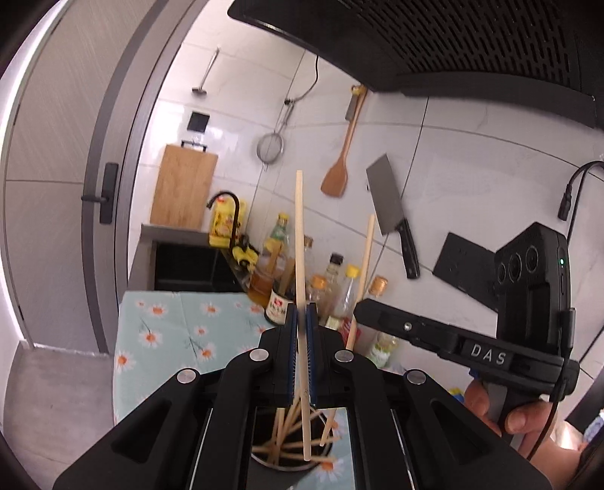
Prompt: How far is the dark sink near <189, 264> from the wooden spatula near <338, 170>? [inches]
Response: 30.6

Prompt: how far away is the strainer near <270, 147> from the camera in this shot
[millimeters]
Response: 936

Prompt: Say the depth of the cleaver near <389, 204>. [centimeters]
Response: 48.5

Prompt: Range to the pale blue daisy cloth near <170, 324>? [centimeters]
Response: 47.5

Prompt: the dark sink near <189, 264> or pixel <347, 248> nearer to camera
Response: pixel <347, 248>

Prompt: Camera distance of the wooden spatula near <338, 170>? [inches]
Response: 25.0

